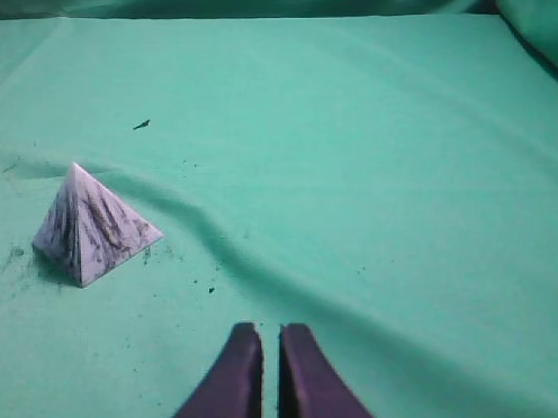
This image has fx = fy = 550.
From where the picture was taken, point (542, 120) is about 46cm away.
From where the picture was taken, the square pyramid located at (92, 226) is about 33cm away.
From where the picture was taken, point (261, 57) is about 57cm away.
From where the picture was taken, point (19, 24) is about 68cm away.
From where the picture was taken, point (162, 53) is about 59cm away.
